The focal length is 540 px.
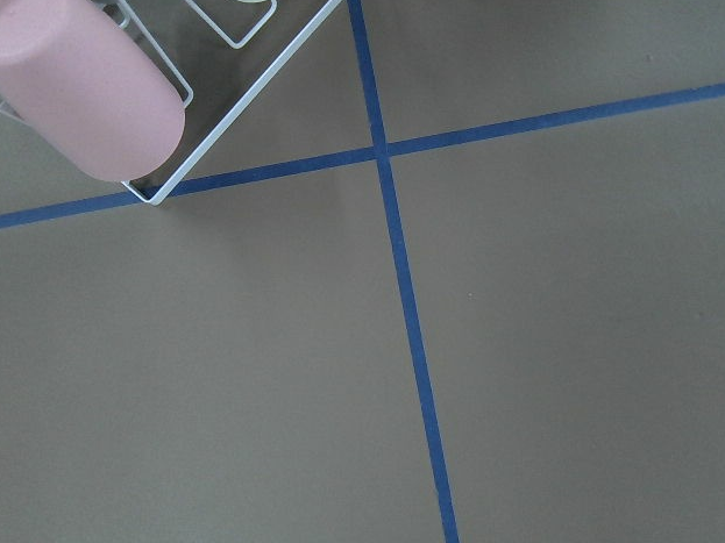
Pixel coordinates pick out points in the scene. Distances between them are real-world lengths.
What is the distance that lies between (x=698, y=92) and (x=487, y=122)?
157 millimetres

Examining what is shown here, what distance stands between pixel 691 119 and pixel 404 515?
359 millimetres

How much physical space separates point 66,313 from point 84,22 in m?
0.23

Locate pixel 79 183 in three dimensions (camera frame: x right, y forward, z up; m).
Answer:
(-0.209, 0.401, 0.065)

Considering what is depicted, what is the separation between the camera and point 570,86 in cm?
39.7

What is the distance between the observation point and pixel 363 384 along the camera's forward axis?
0.40 metres

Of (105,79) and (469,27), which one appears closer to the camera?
(105,79)

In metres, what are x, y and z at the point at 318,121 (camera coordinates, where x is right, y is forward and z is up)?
(-0.032, 0.399, 0.110)

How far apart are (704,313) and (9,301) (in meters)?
0.51

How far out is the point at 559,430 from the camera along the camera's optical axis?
393 mm

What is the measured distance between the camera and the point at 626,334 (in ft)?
1.29

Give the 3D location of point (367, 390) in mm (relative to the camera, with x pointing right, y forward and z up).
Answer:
(3, 396, -87)

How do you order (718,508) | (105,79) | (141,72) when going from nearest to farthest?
1. (105,79)
2. (141,72)
3. (718,508)

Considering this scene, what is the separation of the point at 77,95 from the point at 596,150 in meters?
0.34

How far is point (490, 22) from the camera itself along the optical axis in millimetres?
399

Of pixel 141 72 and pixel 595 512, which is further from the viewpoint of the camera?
pixel 595 512

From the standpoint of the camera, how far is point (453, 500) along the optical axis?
1.290ft

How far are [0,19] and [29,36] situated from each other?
0.050ft

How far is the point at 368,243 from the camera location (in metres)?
0.40

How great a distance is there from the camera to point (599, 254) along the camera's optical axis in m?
0.40

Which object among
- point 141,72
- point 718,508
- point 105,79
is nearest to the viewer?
point 105,79

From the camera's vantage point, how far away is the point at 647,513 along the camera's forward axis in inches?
15.41
